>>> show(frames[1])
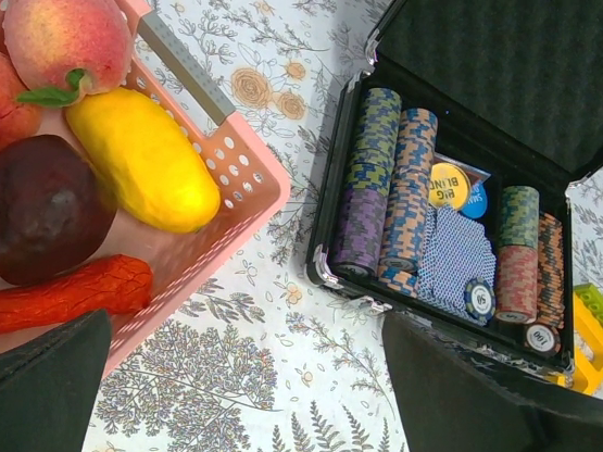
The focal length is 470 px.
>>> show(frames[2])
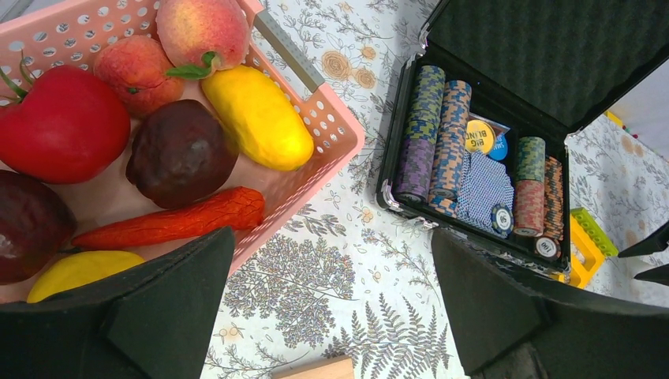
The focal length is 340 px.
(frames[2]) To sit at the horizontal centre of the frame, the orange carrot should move right.
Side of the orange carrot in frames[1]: left.
